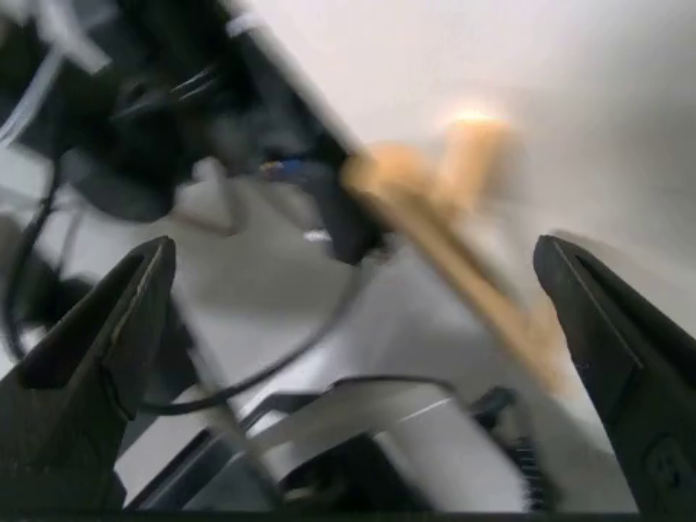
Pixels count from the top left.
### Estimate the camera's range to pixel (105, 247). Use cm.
74.5cm

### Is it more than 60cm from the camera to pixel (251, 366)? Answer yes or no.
yes

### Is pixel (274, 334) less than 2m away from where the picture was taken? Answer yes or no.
yes

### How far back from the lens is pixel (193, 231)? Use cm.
75.4cm

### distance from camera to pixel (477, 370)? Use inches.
31.5in

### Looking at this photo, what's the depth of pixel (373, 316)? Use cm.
97.6cm

